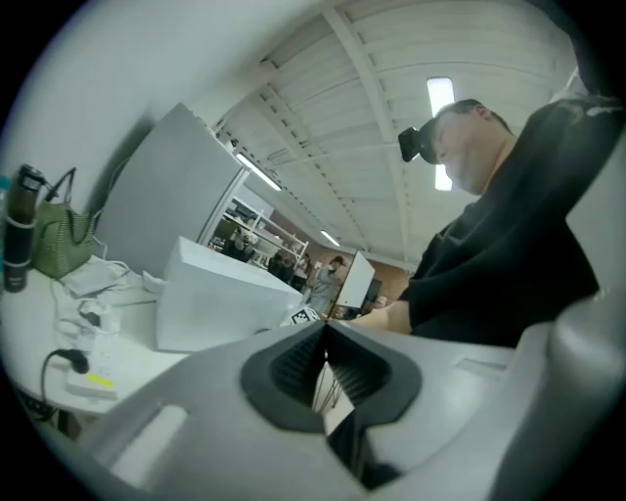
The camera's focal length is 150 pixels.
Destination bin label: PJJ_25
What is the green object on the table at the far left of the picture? A green handbag
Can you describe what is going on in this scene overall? A fisheye view looks past a dark gripper into a workshop-like room with a white table. Someone in dark clothing with a device strapped over their eyes is close by on the right. Other people, shelves and a large white panel can be seen in the background.
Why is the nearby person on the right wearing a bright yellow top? The nearby person's top is actually black, not bright yellow.
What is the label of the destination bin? PJJ_25
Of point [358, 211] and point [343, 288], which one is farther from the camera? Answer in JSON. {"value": "point [358, 211]"}
